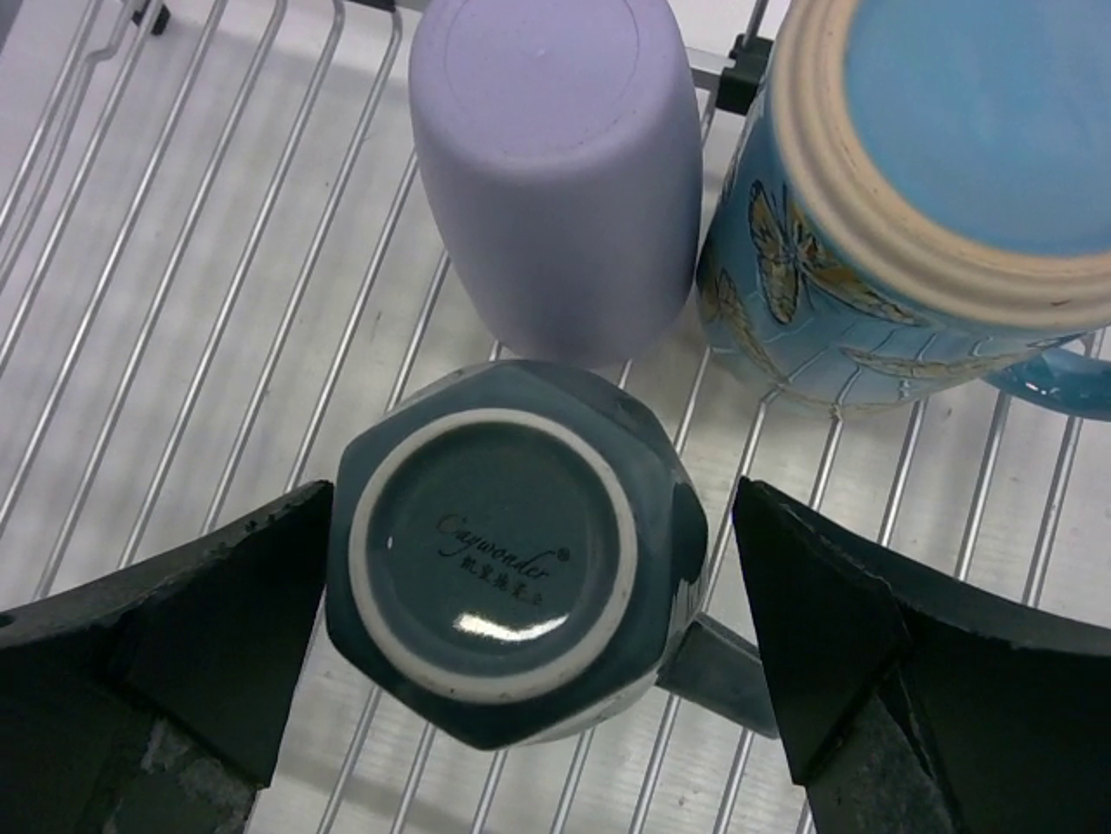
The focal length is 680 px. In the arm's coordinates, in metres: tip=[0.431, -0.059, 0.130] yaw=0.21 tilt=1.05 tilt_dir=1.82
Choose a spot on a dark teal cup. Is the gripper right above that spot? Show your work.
Dark teal cup: pixel (504, 574)
Going straight down, the gripper lands at: (529, 534)
Error right in the image ≈ 0.000 m
Error up in the image ≈ -0.007 m
Image right, in the arm's axes = (cos(yaw), sin(yaw)) = (cos(0.21), sin(0.21)) = (0.978, 0.208)
Image up, in the arm's axes = (-sin(yaw), cos(yaw)) = (-0.208, 0.978)
Move = error right × image right + error up × image up = 0.000 × (0.978, 0.208) + (-0.007) × (-0.208, 0.978) = (0.001, -0.007) m
Goal = tip + move = (0.431, -0.059) + (0.001, -0.007) = (0.432, -0.066) m
Distance to move = √(0.001² + (-0.007)²) = 0.007 m
Lined up (within 0.02 m)? 0.007 < 0.02, so yes
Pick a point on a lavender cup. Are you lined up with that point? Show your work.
Lavender cup: pixel (558, 165)
Going straight down, the gripper lands at: (529, 534)
Error right in the image ≈ 0.009 m
Error up in the image ≈ 0.065 m
Image right, in the arm's axes = (cos(yaw), sin(yaw)) = (cos(0.21), sin(0.21)) = (0.978, 0.208)
Image up, in the arm's axes = (-sin(yaw), cos(yaw)) = (-0.208, 0.978)
Move = error right × image right + error up × image up = 0.009 × (0.978, 0.208) + 0.065 × (-0.208, 0.978) = (-0.005, 0.065) m
Goal = tip + move = (0.431, -0.059) + (-0.005, 0.065) = (0.426, 0.006) m
Distance to move = √((-0.005)² + 0.065²) = 0.065 m
Lined up (within 0.02 m)? 0.065 ≥ 0.02, so no
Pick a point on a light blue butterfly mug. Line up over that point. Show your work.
Light blue butterfly mug: pixel (920, 191)
Going straight down, the gripper lands at: (529, 534)
Error right in the image ≈ 0.067 m
Error up in the image ≈ 0.051 m
Image right, in the arm's axes = (cos(yaw), sin(yaw)) = (cos(0.21), sin(0.21)) = (0.978, 0.208)
Image up, in the arm's axes = (-sin(yaw), cos(yaw)) = (-0.208, 0.978)
Move = error right × image right + error up × image up = 0.067 × (0.978, 0.208) + 0.051 × (-0.208, 0.978) = (0.055, 0.064) m
Goal = tip + move = (0.431, -0.059) + (0.055, 0.064) = (0.486, 0.005) m
Distance to move = √(0.055² + 0.064²) = 0.084 m
Lined up before moving (within 0.02 m)? 0.084 ≥ 0.02, so no
